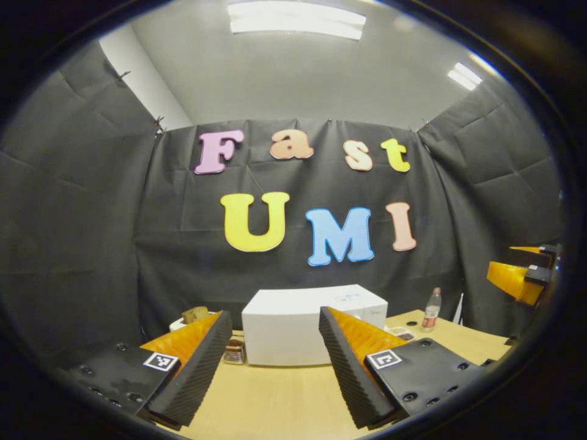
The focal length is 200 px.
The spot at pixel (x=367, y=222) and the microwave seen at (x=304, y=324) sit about 73 centimeters from each other.
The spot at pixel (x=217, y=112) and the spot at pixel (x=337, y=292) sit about 304 centimeters from each other.
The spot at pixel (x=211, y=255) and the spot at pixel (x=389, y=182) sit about 114 centimeters from each other.
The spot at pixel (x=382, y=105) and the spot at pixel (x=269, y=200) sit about 237 centimeters from each other.
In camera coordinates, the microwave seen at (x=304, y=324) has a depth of 48 centimeters.
